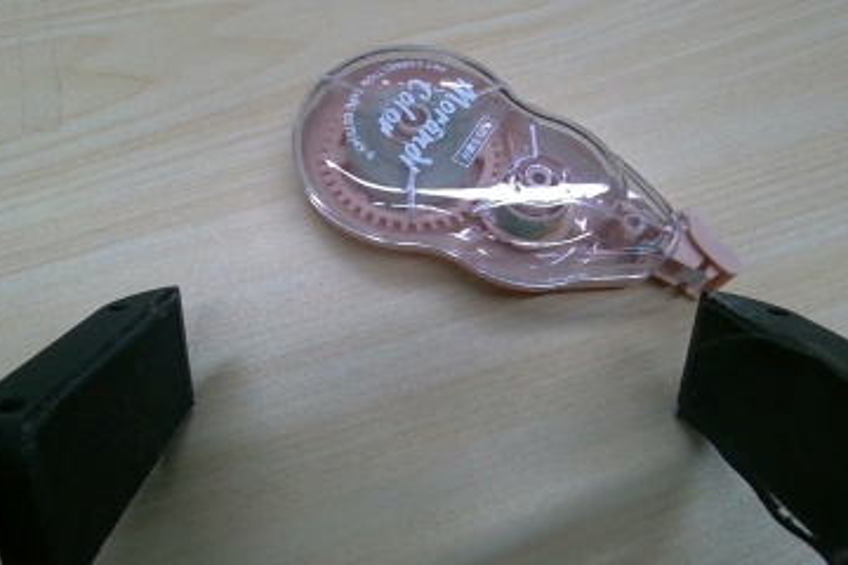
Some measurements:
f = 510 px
What is the real-world size of the pink correction tape dispenser at its longest, in centimeters? 9.3
Give me the width of the pink correction tape dispenser, please. (Unit: centimeters) 3.8
What's the camera depth reading for the pink correction tape dispenser, in centimeters? 10.5
